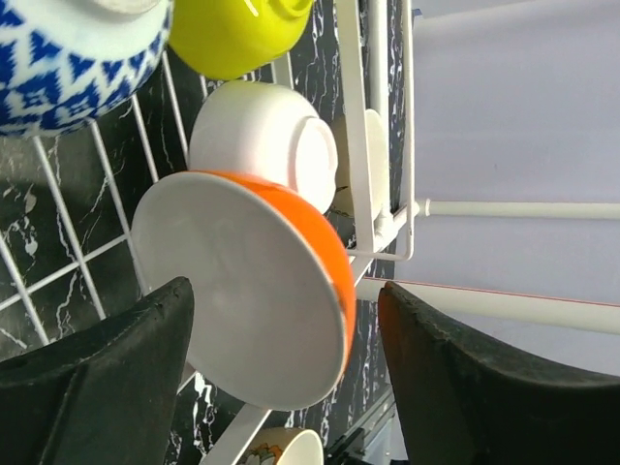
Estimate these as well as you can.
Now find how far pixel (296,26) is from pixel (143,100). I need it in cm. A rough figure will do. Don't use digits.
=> Ten centimetres.
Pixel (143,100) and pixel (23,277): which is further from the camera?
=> Pixel (143,100).
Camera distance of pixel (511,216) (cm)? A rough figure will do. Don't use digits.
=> Seventy-three centimetres.
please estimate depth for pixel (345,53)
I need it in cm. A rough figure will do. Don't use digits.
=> Twenty-seven centimetres.
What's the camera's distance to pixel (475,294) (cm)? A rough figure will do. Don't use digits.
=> Forty centimetres.
